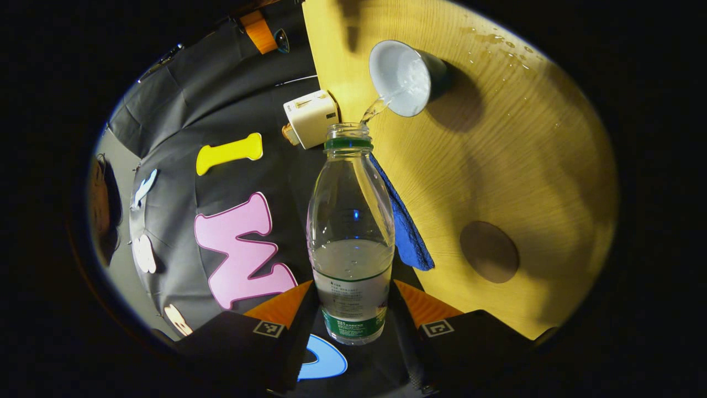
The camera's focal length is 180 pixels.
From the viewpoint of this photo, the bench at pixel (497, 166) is 4.2 inches away.
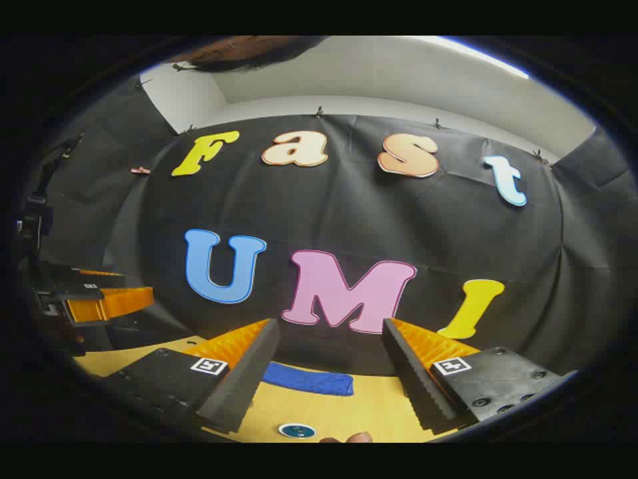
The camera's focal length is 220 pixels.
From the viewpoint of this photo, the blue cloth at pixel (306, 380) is 24.8 inches away.
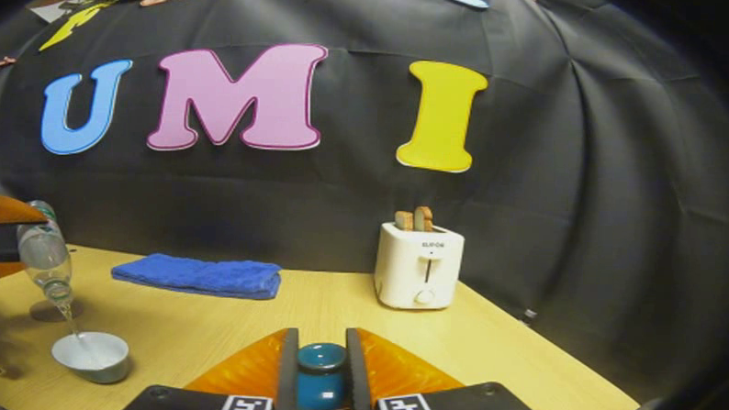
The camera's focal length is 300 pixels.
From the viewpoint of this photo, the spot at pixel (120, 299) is 13.7 inches away.
